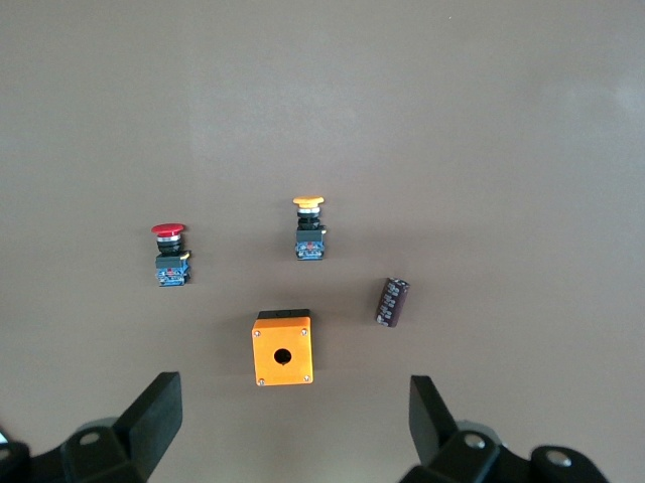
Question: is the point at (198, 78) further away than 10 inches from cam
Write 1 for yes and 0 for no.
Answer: 1

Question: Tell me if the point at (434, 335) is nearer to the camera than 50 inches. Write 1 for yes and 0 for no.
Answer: 1

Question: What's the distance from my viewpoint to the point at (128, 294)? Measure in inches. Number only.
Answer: 20.8

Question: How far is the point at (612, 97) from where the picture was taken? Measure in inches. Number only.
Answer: 19.5

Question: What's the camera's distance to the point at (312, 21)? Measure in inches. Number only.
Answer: 18.4

